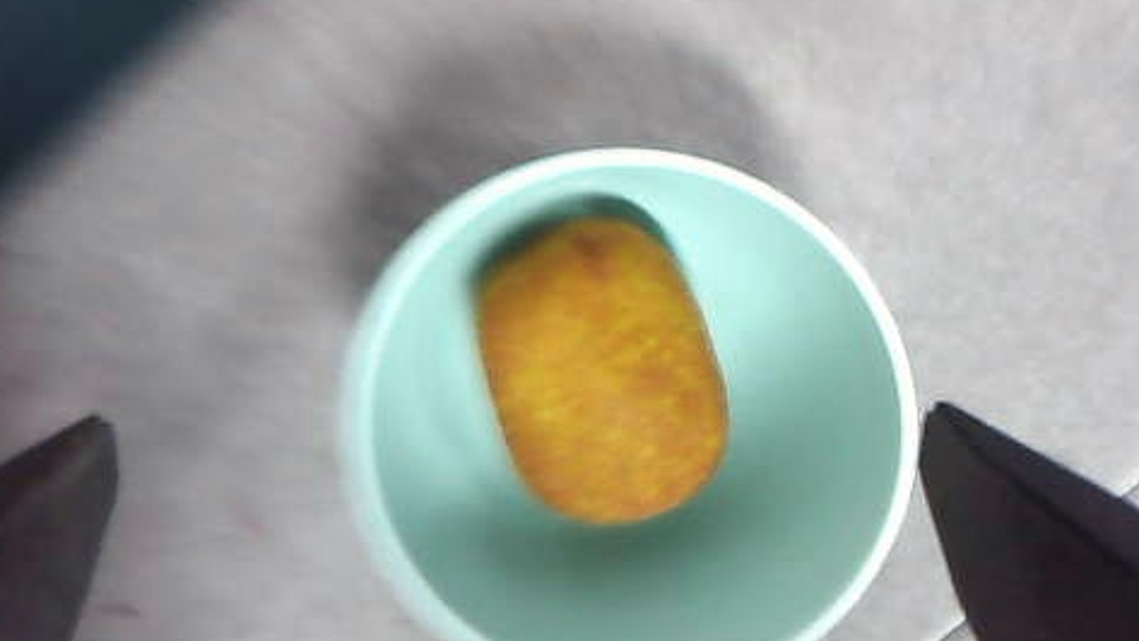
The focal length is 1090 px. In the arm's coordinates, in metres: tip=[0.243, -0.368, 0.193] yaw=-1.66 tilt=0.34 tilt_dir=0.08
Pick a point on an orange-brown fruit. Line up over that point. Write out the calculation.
Orange-brown fruit: pixel (593, 338)
Spot straight below the gripper: (563, 293)
Gap right in the picture ≈ 0.007 m
Gap up in the picture ≈ -0.010 m
Picture right, in the arm's axes = (cos(yaw), sin(yaw)) = (cos(-1.66), sin(-1.66)) = (-0.089, -0.996)
Picture up, in the arm's axes = (-sin(yaw), cos(yaw)) = (0.996, -0.089)
Move = gap right · picture right + gap up · picture up = 0.007 · (-0.089, -0.996) + (-0.010) · (0.996, -0.089) = (-0.011, -0.006) m
Target = tip + move = (0.243, -0.368) + (-0.011, -0.006) = (0.232, -0.374) m
Length of the move = √((-0.011)² + (-0.006)²) = 0.013 m
Lined up before moving (within 0.02 m)? 0.013 < 0.02, so yes
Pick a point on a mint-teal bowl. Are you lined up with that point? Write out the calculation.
Mint-teal bowl: pixel (675, 608)
Spot straight below the gripper: (563, 293)
Gap right in the picture ≈ 0.026 m
Gap up in the picture ≈ -0.077 m
Picture right, in the arm's axes = (cos(yaw), sin(yaw)) = (cos(-1.66), sin(-1.66)) = (-0.089, -0.996)
Picture up, in the arm's axes = (-sin(yaw), cos(yaw)) = (0.996, -0.089)
Move = gap right · picture right + gap up · picture up = 0.026 · (-0.089, -0.996) + (-0.077) · (0.996, -0.089) = (-0.079, -0.019) m
Target = tip + move = (0.243, -0.368) + (-0.079, -0.019) = (0.164, -0.387) m
Length of the move = √((-0.079)² + (-0.019)²) = 0.081 m
Lined up (within 0.02 m)? 0.081 ≥ 0.02, so no
